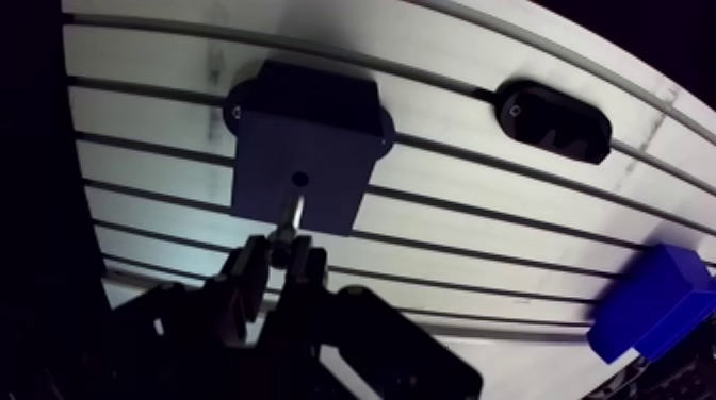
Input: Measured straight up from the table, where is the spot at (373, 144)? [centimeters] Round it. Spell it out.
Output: Seven centimetres.
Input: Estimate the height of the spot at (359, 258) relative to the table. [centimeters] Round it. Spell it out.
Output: Zero centimetres.
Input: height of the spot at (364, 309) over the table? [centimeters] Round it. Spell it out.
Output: Eighteen centimetres.
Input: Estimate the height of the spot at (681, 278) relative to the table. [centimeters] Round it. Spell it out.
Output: Six centimetres.
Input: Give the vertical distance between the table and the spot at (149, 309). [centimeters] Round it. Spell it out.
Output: Eighteen centimetres.
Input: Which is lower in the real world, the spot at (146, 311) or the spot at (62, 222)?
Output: The spot at (62, 222).
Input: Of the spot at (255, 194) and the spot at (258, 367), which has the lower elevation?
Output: The spot at (255, 194).
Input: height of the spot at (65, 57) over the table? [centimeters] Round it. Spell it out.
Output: Zero centimetres.
